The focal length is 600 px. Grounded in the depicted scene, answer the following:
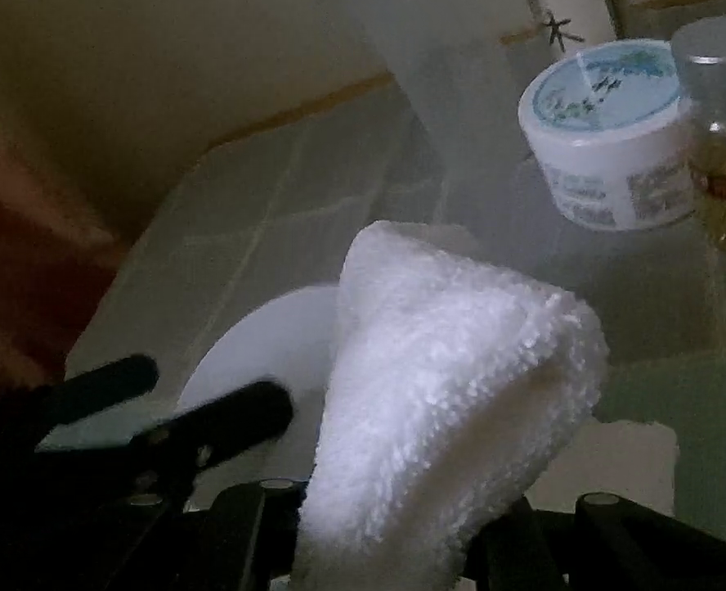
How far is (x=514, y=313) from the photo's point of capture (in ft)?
0.283

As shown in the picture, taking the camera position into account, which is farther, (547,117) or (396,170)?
(396,170)

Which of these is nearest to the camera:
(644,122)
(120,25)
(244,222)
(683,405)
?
(683,405)

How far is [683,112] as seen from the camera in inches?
8.17

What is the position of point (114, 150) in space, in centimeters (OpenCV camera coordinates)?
(-29.8, -17.5, 67.4)

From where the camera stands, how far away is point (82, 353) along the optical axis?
0.459 metres

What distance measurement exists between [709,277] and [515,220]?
0.111 metres

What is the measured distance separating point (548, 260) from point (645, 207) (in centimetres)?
5.3

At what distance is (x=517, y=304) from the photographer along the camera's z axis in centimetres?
8.7

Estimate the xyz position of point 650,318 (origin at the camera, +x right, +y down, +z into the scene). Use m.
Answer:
(0.116, 0.009, 0.227)

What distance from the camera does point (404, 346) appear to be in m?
0.089

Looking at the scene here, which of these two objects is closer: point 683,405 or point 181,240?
point 683,405

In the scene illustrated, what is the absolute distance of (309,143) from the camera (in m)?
0.511

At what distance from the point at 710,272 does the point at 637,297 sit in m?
0.034

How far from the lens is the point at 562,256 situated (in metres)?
0.275

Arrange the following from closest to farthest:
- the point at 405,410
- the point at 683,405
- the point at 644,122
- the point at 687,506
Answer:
1. the point at 405,410
2. the point at 687,506
3. the point at 683,405
4. the point at 644,122

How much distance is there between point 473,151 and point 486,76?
5.0cm

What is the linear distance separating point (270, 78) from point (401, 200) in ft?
0.864

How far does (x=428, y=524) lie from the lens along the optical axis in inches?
3.21

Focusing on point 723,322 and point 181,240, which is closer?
point 723,322

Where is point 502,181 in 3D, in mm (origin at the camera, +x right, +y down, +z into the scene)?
(80, -66, 339)

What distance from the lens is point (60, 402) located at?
0.786ft

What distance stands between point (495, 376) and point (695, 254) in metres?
0.199
